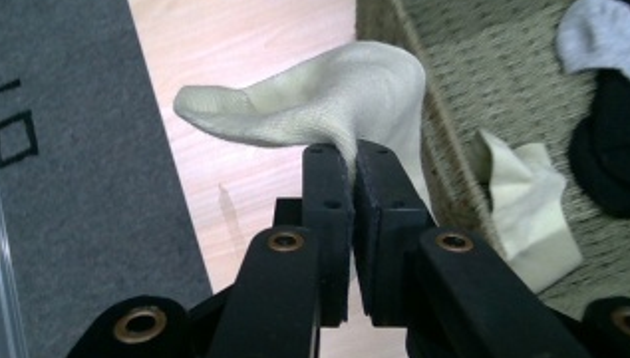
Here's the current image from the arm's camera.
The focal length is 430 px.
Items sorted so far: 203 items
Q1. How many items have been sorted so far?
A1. 203 items

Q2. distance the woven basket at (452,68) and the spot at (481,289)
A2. approx 31.9 centimetres

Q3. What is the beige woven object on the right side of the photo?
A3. A woven basket.

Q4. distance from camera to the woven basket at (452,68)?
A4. About 35.2 centimetres.

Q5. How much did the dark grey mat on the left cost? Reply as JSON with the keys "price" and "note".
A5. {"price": null, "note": "The photo does not show what the mat cost."}

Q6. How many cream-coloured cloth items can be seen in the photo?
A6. There are two cream-coloured cloth items.

